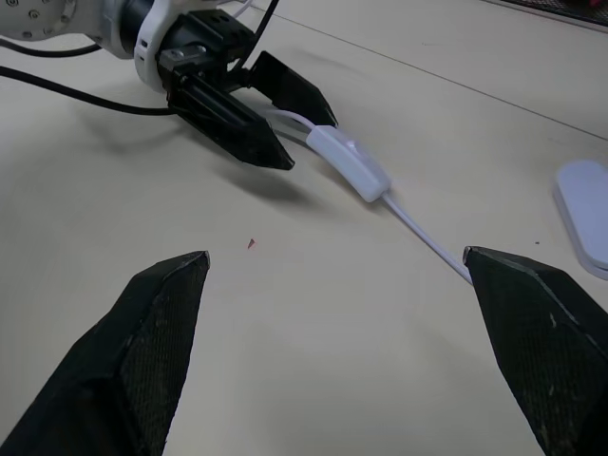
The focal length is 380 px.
range to the spot at pixel (314, 26)	0.382 m
real distance the switch at pixel (350, 164) to the spot at pixel (176, 24)	0.131 m
the switch at pixel (350, 164) distance from lens	0.228 m
the spot at pixel (510, 124) observed depth	0.282 m
the spot at pixel (284, 152) range from camera	0.208 m
Euclidean the spot at pixel (534, 399)–the spot at pixel (510, 124)	0.264 m
